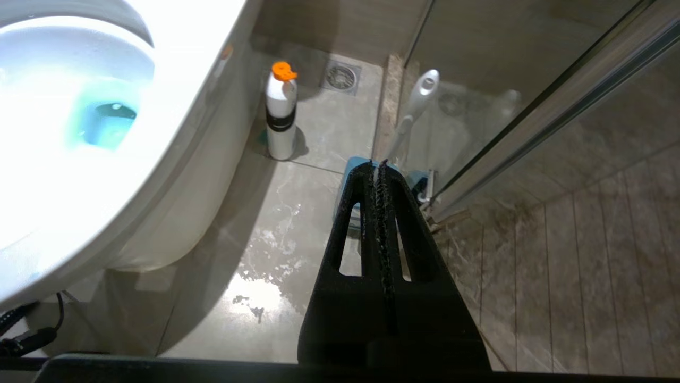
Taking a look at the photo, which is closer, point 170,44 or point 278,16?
point 170,44

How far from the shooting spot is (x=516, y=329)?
0.728 m

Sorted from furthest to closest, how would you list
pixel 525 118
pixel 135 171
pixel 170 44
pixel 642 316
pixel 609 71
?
1. pixel 642 316
2. pixel 170 44
3. pixel 135 171
4. pixel 525 118
5. pixel 609 71

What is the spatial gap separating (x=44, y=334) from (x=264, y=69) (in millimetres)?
710

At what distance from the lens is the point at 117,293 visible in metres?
0.668

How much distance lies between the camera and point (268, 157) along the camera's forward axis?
0.812 meters

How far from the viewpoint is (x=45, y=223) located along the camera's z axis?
1.028 feet

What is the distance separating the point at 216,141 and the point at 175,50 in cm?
25.1

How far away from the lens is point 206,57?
0.408 m

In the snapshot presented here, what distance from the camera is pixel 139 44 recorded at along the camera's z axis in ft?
1.568

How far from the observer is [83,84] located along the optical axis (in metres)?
0.537

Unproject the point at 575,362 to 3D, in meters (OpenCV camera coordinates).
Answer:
(0.504, 0.355, 0.711)

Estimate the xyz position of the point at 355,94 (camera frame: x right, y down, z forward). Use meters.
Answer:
(0.051, -0.268, 0.928)

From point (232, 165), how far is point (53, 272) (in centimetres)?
46.6

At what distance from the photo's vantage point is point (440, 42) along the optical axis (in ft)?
2.657

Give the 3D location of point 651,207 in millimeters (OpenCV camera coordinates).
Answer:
(855, 37, 914)

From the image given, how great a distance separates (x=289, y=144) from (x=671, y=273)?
993 millimetres

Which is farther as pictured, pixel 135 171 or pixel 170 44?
pixel 170 44

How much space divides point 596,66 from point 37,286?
0.456 meters

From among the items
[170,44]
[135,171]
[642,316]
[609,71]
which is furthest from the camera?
[642,316]

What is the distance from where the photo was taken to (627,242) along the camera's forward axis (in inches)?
33.83

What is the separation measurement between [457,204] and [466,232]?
443 mm

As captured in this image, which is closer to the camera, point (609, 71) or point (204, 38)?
point (609, 71)
